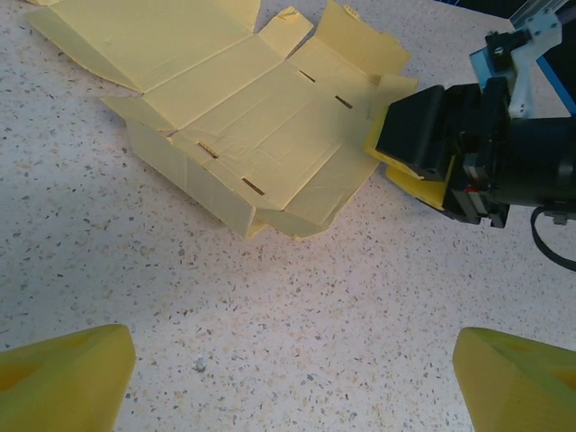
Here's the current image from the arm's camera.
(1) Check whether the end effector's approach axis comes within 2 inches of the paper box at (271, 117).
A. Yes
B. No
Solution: A
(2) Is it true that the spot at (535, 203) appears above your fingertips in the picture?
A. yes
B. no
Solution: A
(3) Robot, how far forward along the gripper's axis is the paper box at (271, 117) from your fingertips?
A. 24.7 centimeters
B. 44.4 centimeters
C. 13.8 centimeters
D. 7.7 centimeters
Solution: A
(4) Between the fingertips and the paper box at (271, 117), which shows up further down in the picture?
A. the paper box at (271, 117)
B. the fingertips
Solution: B
